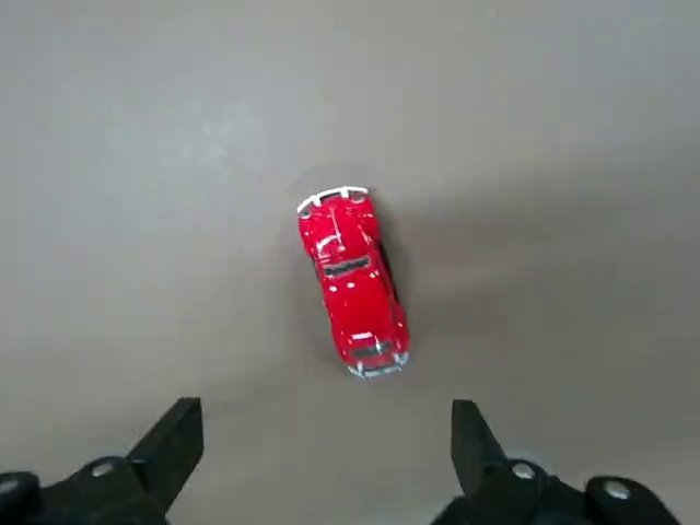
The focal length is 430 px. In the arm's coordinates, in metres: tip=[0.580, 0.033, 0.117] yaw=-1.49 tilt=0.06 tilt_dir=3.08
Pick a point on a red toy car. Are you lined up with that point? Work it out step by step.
Red toy car: pixel (339, 226)
Going straight down, the gripper lands at: (341, 329)
Error right in the picture: about 0.000 m
Error up in the picture: about 0.058 m
Picture right, in the arm's axes = (cos(yaw), sin(yaw)) = (cos(-1.49), sin(-1.49)) = (0.081, -0.997)
Picture up, in the arm's axes = (-sin(yaw), cos(yaw)) = (0.997, 0.081)
Move = error right * picture right + error up * picture up = 0.000 * (0.081, -0.997) + 0.058 * (0.997, 0.081) = (0.058, 0.005) m
Goal = tip + move = (0.580, 0.033) + (0.058, 0.005) = (0.638, 0.038) m
Length of the move = sqrt(0.058^2 + 0.005^2) = 0.058 m
Lined up (within 0.02 m)? 0.058 >= 0.02, so no
